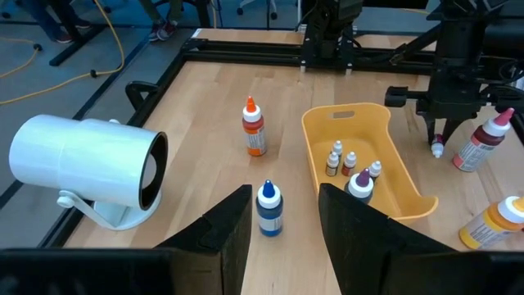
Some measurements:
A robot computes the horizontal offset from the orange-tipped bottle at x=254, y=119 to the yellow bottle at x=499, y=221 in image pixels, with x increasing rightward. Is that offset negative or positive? positive
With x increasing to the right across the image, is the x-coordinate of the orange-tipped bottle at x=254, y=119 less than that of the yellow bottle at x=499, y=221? yes
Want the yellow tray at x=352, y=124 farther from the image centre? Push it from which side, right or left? left
